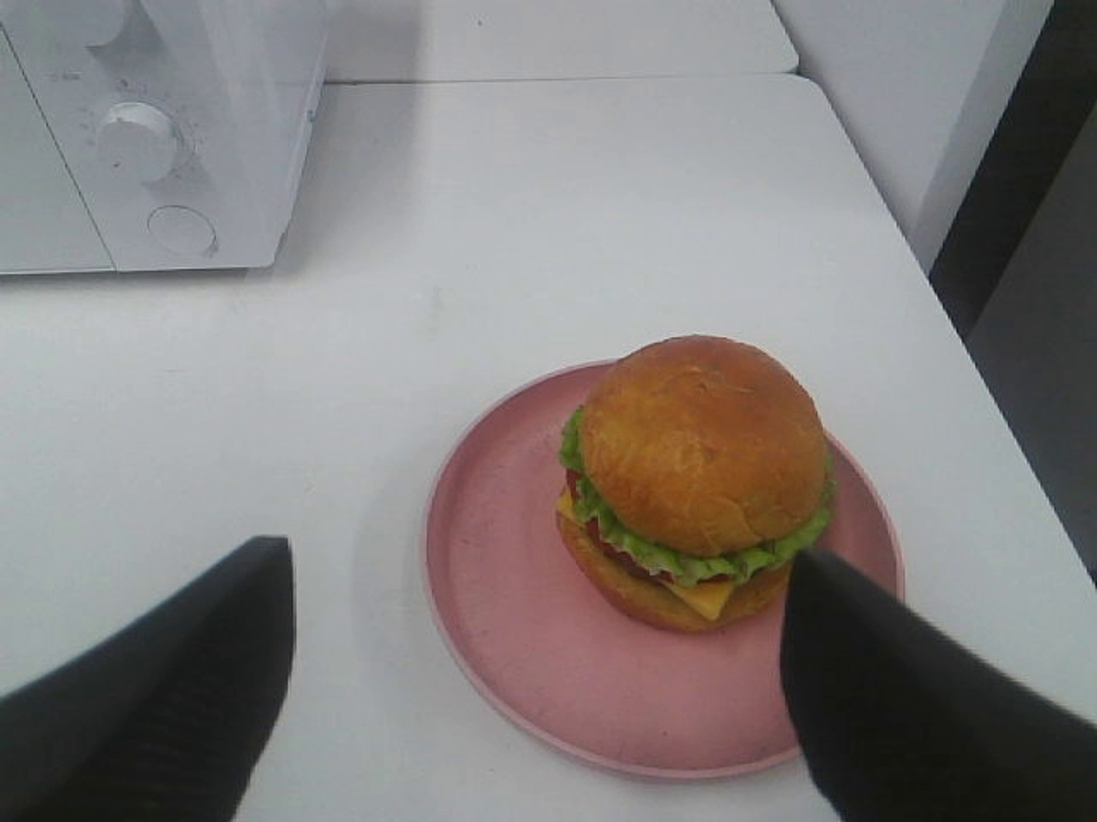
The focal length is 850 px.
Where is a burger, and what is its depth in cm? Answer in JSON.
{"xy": [696, 483], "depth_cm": 31.5}
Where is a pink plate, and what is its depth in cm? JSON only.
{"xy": [513, 600], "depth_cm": 37.2}
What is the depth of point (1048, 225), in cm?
96.7
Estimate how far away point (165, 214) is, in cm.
48.0
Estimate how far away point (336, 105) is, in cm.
66.0
